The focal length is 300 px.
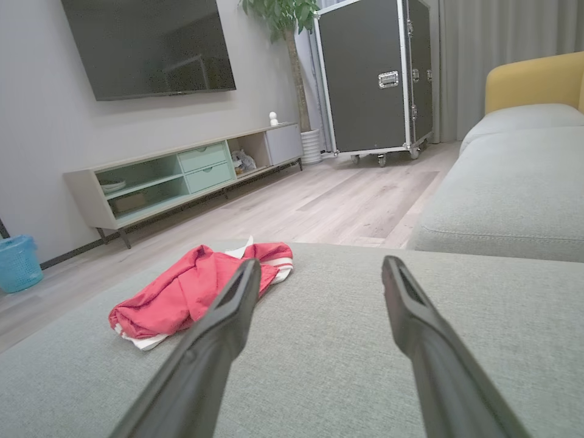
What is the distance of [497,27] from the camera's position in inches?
105.38

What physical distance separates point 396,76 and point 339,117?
571mm

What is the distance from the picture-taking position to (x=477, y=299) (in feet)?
0.91

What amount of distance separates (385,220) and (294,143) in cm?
178.1

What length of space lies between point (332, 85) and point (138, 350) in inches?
105.89

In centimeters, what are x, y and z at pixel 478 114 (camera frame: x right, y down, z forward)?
(189.4, -107.2, 297.4)

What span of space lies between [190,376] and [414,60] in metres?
2.87

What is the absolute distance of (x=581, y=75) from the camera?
6.035 feet

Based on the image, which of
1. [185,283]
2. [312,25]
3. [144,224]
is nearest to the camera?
[185,283]

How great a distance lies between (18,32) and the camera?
1.70 meters

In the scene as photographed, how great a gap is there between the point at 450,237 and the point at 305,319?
14.74 inches

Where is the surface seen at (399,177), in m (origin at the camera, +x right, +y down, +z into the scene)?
(0.796, -0.309, 2.203)

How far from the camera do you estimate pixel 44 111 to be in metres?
1.81

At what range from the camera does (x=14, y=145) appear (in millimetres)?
1713

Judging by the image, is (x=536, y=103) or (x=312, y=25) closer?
(x=536, y=103)

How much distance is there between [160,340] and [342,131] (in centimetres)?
263.4

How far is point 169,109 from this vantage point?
2.41 m

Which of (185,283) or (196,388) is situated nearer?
(196,388)

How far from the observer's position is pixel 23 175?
1748 mm

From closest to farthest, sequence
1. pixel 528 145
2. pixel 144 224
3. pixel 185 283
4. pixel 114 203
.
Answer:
1. pixel 185 283
2. pixel 528 145
3. pixel 114 203
4. pixel 144 224

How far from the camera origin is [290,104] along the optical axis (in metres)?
3.56

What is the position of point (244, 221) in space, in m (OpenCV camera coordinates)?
(-0.300, 0.017, 1.959)

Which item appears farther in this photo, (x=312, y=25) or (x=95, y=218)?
(x=312, y=25)
